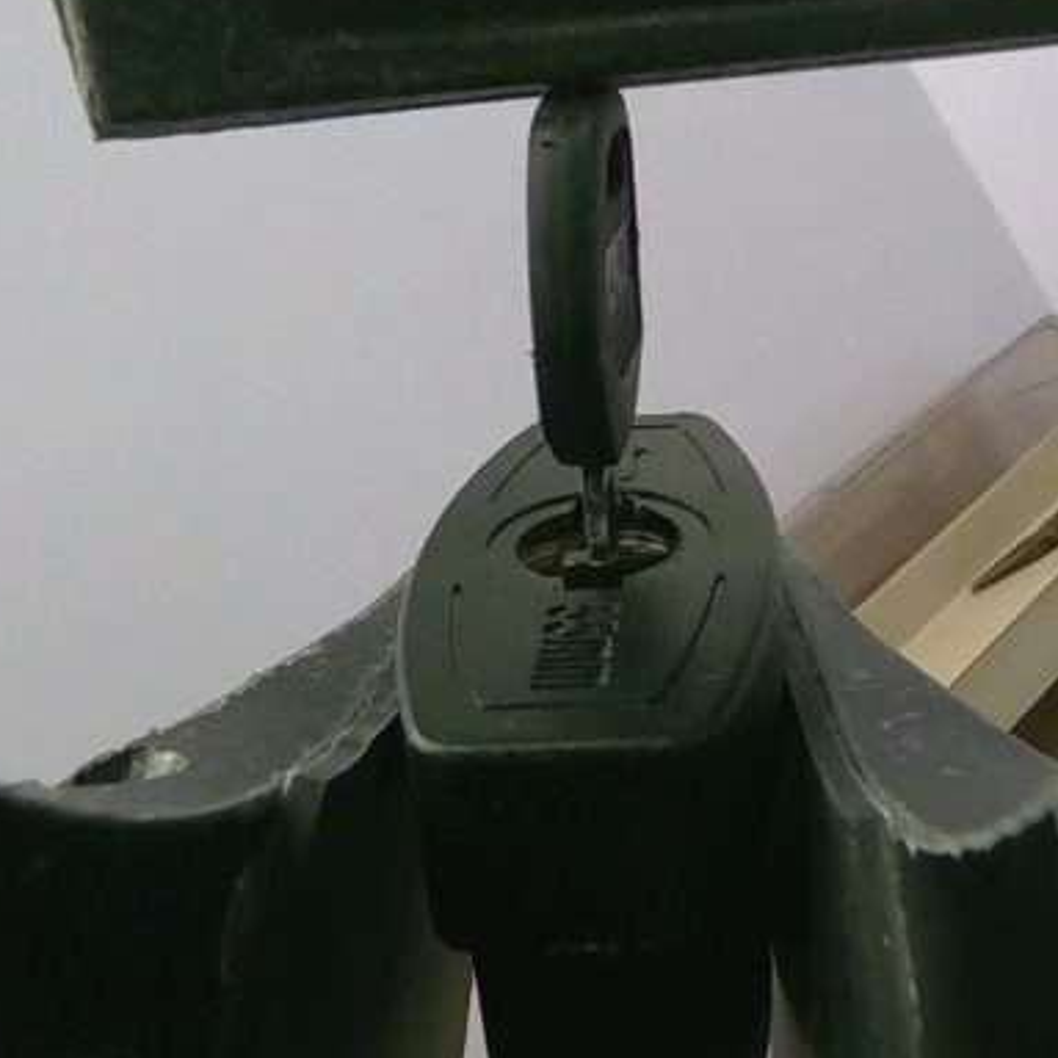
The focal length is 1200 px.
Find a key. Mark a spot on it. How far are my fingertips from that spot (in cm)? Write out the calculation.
Where the fingertips would meet: pixel (633, 551), depth ≈ 14.9 cm
Key: pixel (584, 167), depth ≈ 8.7 cm
Forward = object depth − fingertip depth = 8.7 − 14.9 = -6.2 cm
Right of the fingertips ≈ -0.1 cm
Down from the fingertips ≈ -3.5 cm
Distance = √(forward² + right² + down²) = √((-6.2)² + (-0.1)² + (-3.5)²) = 7.1 cm
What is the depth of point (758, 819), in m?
0.063
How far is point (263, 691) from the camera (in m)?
0.089
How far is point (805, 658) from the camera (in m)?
0.098
